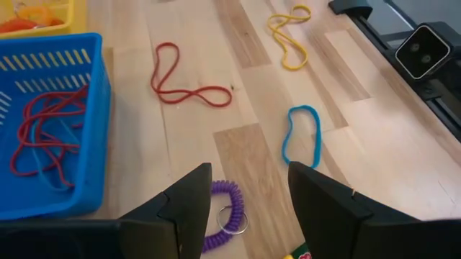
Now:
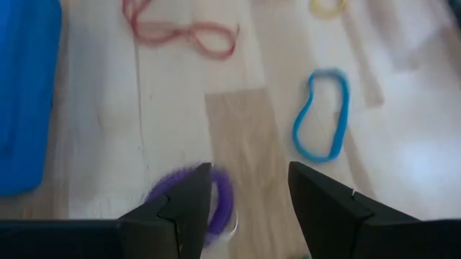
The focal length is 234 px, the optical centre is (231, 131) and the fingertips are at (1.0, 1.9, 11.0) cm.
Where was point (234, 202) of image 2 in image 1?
[244, 207]
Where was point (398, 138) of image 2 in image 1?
[364, 150]
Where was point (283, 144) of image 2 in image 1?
[276, 160]
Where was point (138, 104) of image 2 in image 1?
[166, 144]
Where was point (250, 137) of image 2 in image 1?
[250, 158]
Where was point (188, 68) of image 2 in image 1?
[199, 117]
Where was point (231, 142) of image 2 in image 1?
[237, 163]
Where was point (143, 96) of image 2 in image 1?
[169, 138]
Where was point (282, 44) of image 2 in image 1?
[265, 92]
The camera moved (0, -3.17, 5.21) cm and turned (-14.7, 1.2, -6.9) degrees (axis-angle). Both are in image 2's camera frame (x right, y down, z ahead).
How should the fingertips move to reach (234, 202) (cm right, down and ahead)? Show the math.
Same point in image 1: (244, 207)
Lens distortion: small
Corrected for the turn = (244, 207) rotated by (14.7, -1.2, 6.9) degrees = (233, 145)
Disparity in y = 145 - 202 = -57 px
Pixels from centre = 145 - 131 = 14 px
Depth = (focal length * move down - pixels from centre * move ahead) / disparity = (234 * (-3.17) - 14 * 5.21) / (-57) = (-741.78 - 72.94) / (-57) = -814.72 / (-57) = 14.3 cm
Right of the camera = (x - centre x) * depth / focal length = (234 - 231) * 14.3 / 234 = 0.2 cm
Down from the camera = (y - centre y) * depth / focal length = (202 - 131) * 14.3 / 234 = 4.3 cm
From the fingertips = (right, down, depth) - fingertips = (0.2, 4.3, 14.3) - (1.0, 1.9, 11.0) = (-0.8, 2.4, 3.3) cm
Between the fingers? no
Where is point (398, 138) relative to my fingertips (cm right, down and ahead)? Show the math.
Same point in image 1: (364, 150)
Lens distortion: small
Corrected for the turn = (364, 150) rotated by (14.7, -1.2, 6.9) degrees = (358, 105)
Disparity in x = 358 - 398 = -40 px
Pixels from centre = 358 - 231 = 127 px
Depth = (focal length * move right - pixels from centre * move ahead) / disparity = (234 * 0 - 127 * 5.21) / (-40) = (0 - 661.67) / (-40) = -661.67 / (-40) = 16.5 cm
Right of the camera ≈ 11.9 cm
Down from the camera ≈ 0.5 cm
From the fingertips = (right, down, depth) - fingertips = (11.9, 0.5, 16.5) - (1.0, 1.9, 11.0) = (10.9, -1.4, 5.5) cm
Between the fingers? no
